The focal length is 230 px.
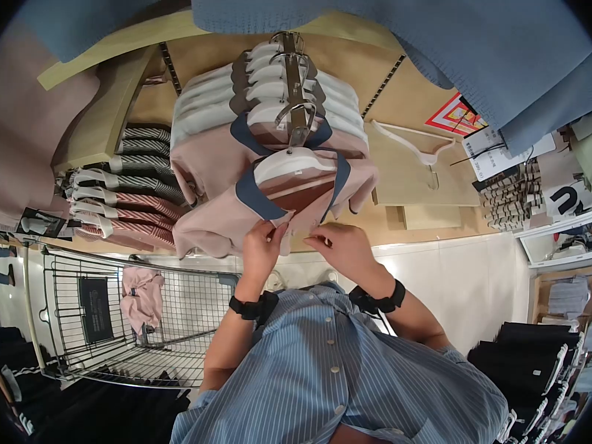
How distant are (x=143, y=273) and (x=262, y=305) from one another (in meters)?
0.73

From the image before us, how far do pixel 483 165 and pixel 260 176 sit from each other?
0.931ft

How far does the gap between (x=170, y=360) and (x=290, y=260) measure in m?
0.92

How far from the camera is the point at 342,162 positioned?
0.39 m

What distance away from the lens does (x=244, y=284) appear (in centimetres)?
38.8

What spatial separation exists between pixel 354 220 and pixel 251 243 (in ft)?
4.30

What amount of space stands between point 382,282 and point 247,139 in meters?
0.35

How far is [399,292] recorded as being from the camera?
35.5 centimetres

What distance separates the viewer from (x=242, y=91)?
356 mm

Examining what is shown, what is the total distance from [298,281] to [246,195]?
1.18m

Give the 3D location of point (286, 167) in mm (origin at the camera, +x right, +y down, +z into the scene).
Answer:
(-13, -77, 315)

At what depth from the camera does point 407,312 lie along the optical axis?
0.35m

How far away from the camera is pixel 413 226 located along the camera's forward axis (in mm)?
1495

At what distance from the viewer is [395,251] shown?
156.1cm

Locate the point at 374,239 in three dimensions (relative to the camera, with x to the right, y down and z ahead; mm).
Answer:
(565, 128, 1584)

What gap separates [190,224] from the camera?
37.2 centimetres

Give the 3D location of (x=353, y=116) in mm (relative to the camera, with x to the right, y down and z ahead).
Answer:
(139, -254, 495)

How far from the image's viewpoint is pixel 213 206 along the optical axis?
36.0 cm
